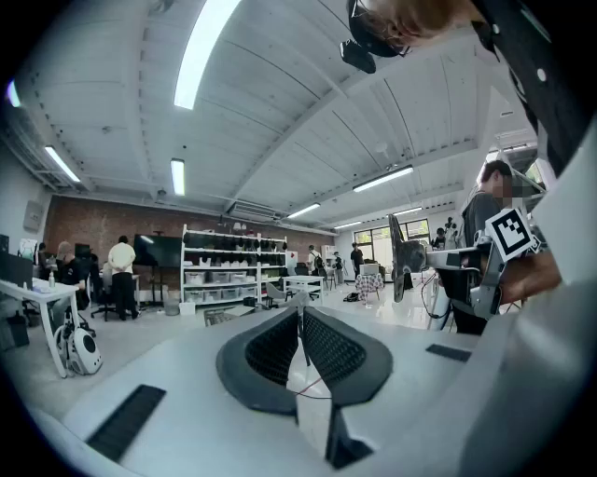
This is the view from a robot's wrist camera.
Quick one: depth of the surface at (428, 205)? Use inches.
Around 156.8 inches.
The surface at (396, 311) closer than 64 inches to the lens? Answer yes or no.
no
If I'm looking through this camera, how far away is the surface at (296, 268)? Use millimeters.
4340 millimeters or so.
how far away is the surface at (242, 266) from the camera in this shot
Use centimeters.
Maybe 355.8 centimeters.
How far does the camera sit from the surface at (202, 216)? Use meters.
Roughly 3.540 meters from the viewpoint.
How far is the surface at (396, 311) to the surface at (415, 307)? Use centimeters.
Close to 48.0 centimeters.
